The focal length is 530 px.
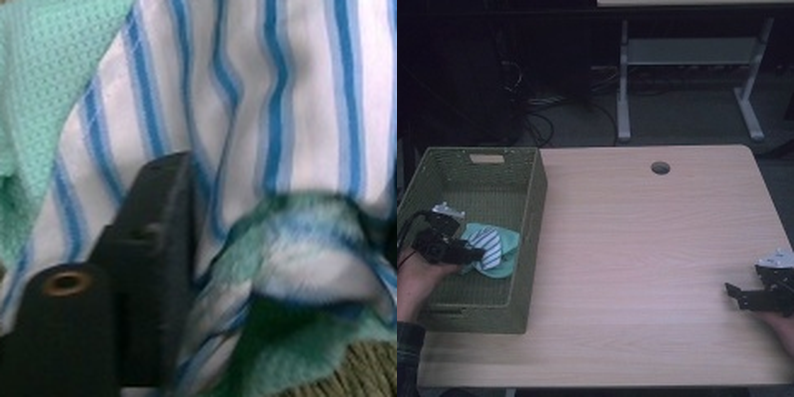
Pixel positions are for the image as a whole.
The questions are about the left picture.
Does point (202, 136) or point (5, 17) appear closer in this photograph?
point (202, 136)

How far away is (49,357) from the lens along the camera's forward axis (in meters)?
0.059

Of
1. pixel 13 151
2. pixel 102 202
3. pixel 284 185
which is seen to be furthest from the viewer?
pixel 13 151

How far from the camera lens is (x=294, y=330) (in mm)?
102

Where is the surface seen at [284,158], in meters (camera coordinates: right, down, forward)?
(0.015, -0.007, 0.089)

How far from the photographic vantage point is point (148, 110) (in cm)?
11.5

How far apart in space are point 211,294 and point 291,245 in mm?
16

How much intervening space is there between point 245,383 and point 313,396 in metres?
0.049

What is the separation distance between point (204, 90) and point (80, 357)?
0.062m

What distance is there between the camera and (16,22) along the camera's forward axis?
0.469ft

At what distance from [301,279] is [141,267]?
0.100 ft

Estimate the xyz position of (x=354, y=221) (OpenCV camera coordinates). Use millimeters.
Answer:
(28, 4, 91)

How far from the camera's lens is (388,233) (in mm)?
92

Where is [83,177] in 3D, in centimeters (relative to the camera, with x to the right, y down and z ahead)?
(-2.4, -0.5, 11.4)

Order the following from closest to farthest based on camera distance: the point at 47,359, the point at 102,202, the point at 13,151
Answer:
the point at 47,359, the point at 102,202, the point at 13,151

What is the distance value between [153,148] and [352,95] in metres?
0.044

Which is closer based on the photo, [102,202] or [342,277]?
[342,277]

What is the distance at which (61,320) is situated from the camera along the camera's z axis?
64 mm

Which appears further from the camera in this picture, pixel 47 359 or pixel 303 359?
pixel 303 359

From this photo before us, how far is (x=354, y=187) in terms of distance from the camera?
0.088 metres

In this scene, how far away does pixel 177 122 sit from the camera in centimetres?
11.1

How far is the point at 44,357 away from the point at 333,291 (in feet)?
0.168

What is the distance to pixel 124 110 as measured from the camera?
11.7 cm
